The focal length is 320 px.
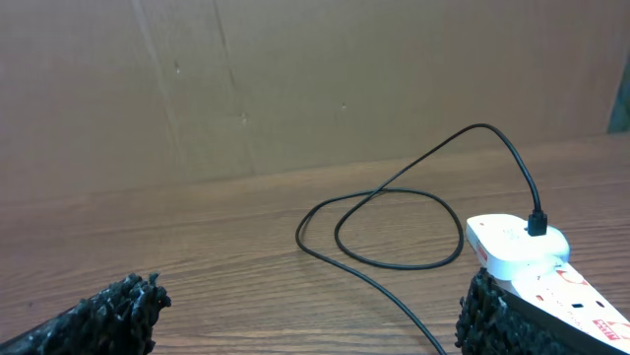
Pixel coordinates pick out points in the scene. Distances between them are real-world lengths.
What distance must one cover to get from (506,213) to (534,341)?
40.3 cm

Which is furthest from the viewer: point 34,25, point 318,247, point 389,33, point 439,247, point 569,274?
point 34,25

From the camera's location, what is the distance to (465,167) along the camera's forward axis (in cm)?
54.4

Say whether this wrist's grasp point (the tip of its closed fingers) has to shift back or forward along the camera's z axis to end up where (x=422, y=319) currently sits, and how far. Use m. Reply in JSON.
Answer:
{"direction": "forward", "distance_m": 0.199}

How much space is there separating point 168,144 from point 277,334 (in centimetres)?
48.2

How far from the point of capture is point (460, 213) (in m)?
0.430

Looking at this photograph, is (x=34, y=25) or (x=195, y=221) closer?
(x=195, y=221)

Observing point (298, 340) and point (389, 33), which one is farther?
point (389, 33)

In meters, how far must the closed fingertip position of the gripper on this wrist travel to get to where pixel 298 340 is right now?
0.234

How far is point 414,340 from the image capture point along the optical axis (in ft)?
0.909

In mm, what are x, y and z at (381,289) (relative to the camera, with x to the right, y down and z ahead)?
(70, 115, 323)

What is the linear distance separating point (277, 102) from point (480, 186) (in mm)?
375

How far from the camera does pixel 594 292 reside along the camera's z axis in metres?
0.263

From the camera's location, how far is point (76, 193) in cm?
71.7

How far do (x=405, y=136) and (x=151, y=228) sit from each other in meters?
0.485

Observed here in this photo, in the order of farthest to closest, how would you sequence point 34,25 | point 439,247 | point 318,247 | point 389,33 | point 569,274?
point 34,25, point 389,33, point 318,247, point 439,247, point 569,274

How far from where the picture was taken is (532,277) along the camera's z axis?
0.281m

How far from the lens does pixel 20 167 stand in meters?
0.699

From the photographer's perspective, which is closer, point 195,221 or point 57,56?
point 195,221

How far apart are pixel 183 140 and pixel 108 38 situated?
21.9cm

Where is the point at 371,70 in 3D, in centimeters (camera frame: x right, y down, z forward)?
(10.5, -18.6, 56.3)

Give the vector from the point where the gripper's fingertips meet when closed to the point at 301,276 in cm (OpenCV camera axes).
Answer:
(-1.2, 8.3, 27.9)

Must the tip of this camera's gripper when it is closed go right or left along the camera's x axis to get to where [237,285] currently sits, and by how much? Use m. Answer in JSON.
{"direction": "left", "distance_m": 0.088}

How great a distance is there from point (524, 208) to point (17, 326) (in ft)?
2.115

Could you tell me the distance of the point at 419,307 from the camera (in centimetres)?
30.7

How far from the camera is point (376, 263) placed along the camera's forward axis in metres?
0.366

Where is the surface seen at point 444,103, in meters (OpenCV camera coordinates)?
(0.240, -0.132, 0.576)
